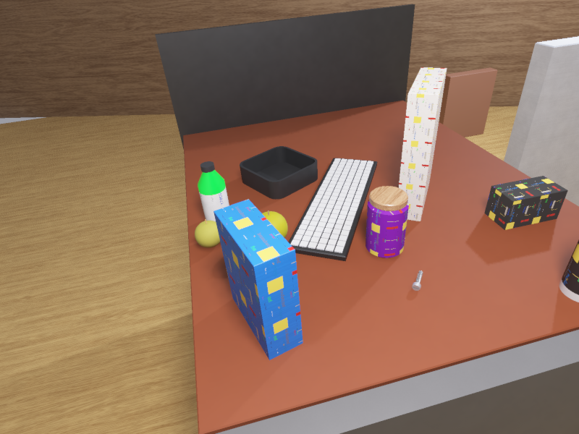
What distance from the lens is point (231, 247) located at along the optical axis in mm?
580

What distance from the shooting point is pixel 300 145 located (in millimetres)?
1273

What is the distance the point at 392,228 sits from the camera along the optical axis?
2.413 ft

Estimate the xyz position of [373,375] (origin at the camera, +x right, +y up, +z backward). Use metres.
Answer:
(0.124, -0.236, -0.572)

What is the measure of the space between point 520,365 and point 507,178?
2.919ft

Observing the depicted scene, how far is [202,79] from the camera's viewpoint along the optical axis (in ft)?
4.36

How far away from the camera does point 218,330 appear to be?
66.2 cm

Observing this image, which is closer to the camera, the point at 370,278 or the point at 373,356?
the point at 373,356

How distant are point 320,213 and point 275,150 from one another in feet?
1.08

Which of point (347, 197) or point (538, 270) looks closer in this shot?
point (538, 270)

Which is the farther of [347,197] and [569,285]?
[347,197]

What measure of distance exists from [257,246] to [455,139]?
0.94 meters

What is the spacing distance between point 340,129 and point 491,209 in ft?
2.09

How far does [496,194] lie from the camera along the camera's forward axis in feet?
2.74

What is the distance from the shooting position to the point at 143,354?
171.9 centimetres

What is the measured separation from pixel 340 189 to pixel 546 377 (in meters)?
0.76

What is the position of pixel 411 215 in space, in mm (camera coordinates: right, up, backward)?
(278, 4, -877)

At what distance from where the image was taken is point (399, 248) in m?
0.77

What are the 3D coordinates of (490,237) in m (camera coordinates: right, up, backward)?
(0.424, -0.044, -0.814)

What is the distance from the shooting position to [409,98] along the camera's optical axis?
0.74 m

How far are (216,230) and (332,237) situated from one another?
0.25m

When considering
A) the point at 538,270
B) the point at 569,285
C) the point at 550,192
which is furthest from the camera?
the point at 550,192

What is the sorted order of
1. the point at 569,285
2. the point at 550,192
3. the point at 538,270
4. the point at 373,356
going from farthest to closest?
1. the point at 550,192
2. the point at 538,270
3. the point at 569,285
4. the point at 373,356
